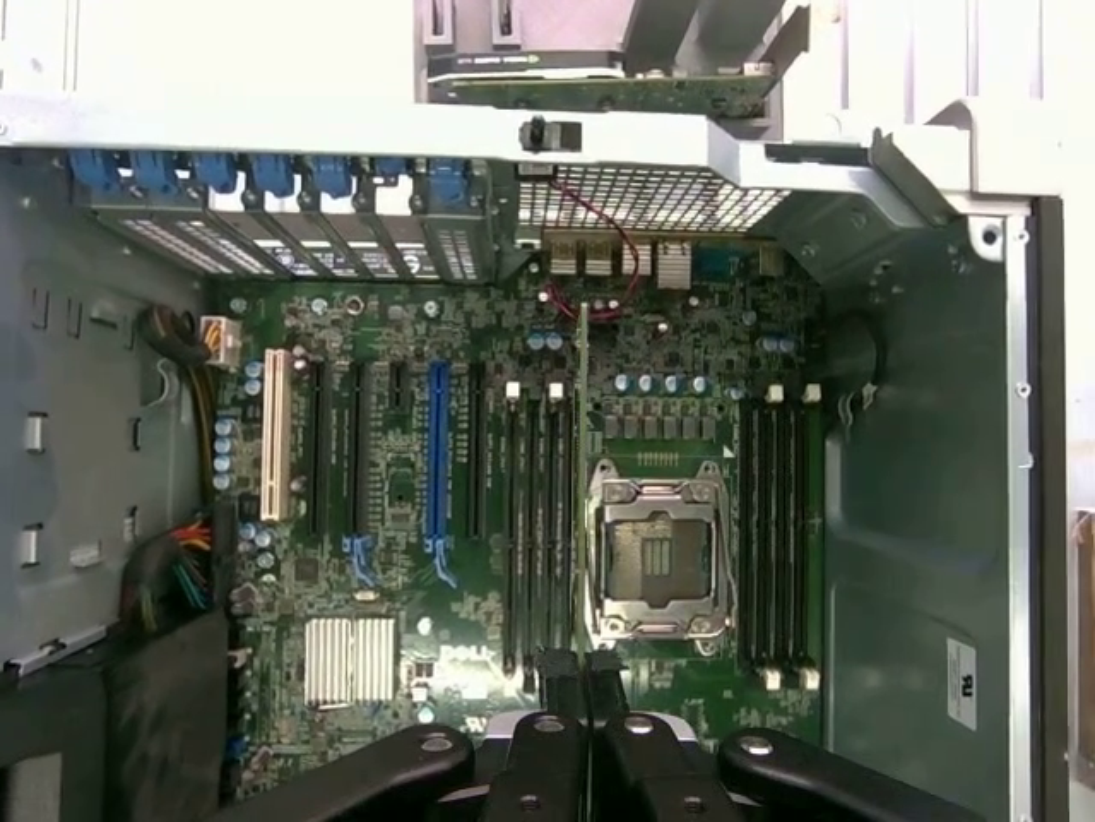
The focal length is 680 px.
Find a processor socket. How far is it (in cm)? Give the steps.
Position in the image: (659, 535)
Edges: (658, 480), (658, 637)
Span in pixels = 637 - 480 = 157 px
Physical span ≈ 8.2 cm
Depth = focal length × physical span / span in pixels = 680 × 8.2 / 157 = 35.5 cm
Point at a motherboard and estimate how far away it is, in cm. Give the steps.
Position in the image: (481, 475)
Edges: (240, 536), (822, 493)
Span in pixels = √((822 - 240)² + (536 - 493)²) = 584 px
Physical span ≈ 30.6 cm
Depth = focal length × physical span / span in pixels = 680 × 30.6 / 584 = 35.6 cm
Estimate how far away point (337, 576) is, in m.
0.349
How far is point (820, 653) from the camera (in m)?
0.358
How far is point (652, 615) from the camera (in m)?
0.353
